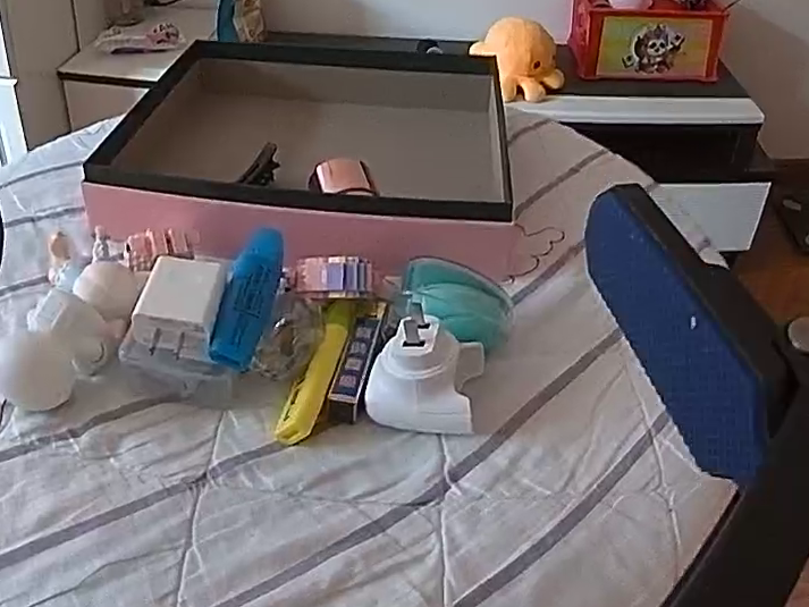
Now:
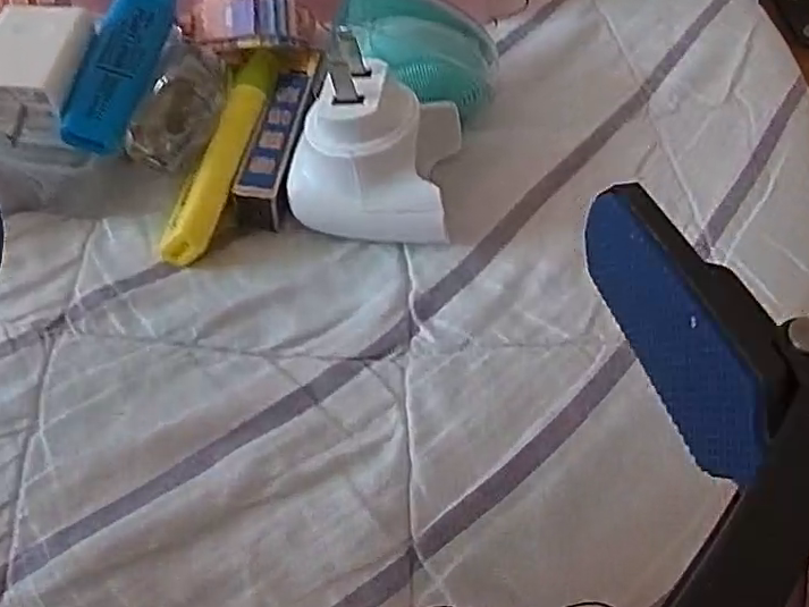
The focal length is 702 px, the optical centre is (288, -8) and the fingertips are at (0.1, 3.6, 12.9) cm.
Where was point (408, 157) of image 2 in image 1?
[450, 379]
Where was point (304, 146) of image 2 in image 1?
[379, 371]
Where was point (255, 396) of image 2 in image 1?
[343, 526]
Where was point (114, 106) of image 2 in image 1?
[247, 337]
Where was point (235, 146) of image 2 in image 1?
[328, 367]
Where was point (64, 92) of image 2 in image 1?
[212, 325]
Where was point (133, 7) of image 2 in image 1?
[254, 264]
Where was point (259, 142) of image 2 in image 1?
[344, 365]
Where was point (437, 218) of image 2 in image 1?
[466, 418]
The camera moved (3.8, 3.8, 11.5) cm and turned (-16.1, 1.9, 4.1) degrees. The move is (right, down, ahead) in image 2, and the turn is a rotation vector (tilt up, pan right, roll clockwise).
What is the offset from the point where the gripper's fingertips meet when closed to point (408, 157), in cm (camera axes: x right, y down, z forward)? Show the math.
Same point in image 1: (450, 379)
Lens distortion: too large to triangulate
Depth ≈ 20.9 cm
Right of the camera ≈ 3.7 cm
Down from the camera ≈ 5.1 cm
From the fingertips = (right, down, depth) - fingertips = (3.7, 5.1, 20.9) - (0.1, 3.6, 12.9) = (3.6, 1.5, 8.0) cm
Between the fingers? no
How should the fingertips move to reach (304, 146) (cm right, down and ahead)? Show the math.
Same point in image 1: (379, 371)
Lens distortion: too large to triangulate
Depth ≈ 22.1 cm
Right of the camera ≈ 0.5 cm
Down from the camera ≈ 5.0 cm
From the fingertips = (right, down, depth) - fingertips = (0.5, 5.0, 22.1) - (0.1, 3.6, 12.9) = (0.4, 1.4, 9.2) cm
Between the fingers? no
